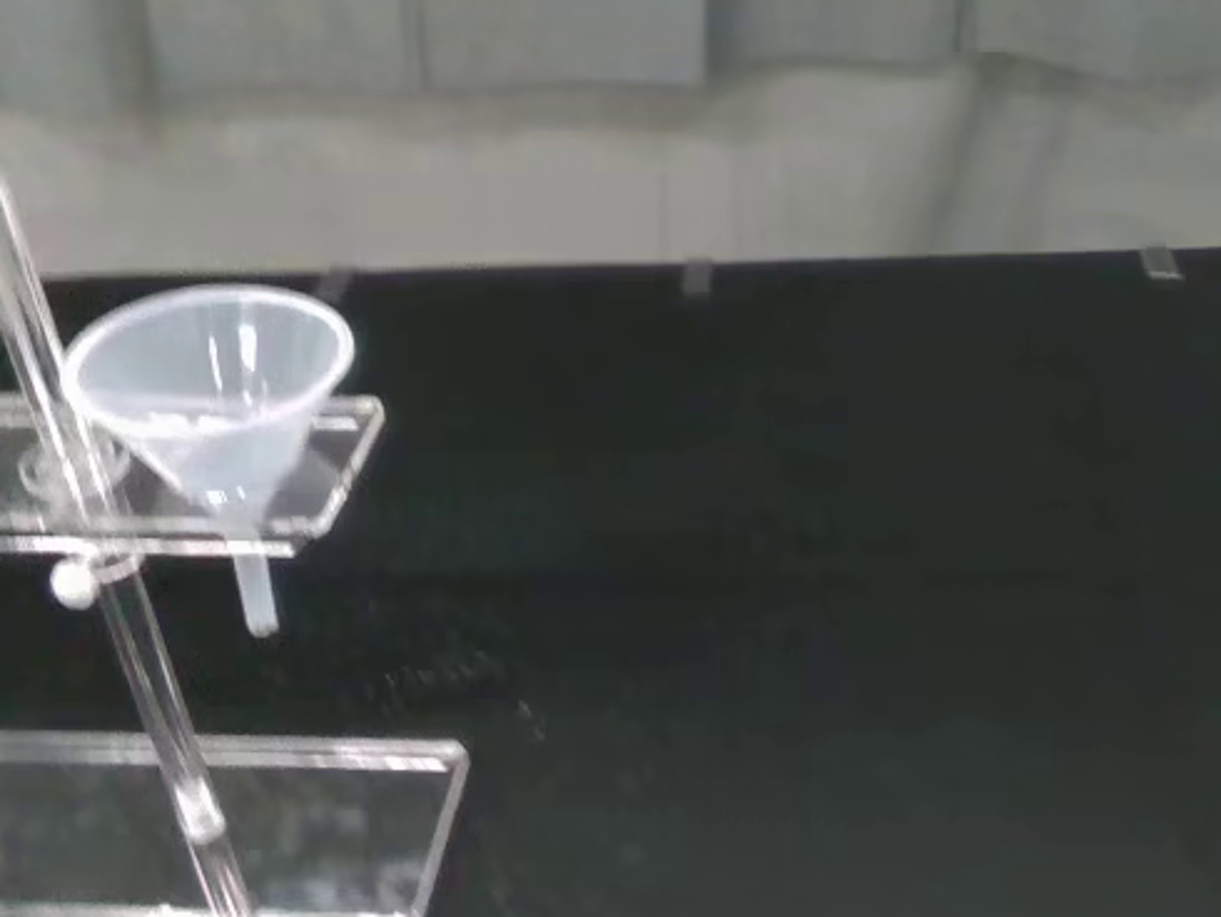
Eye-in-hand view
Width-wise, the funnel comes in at 8.0 cm.
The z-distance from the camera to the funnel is 52.3 cm.
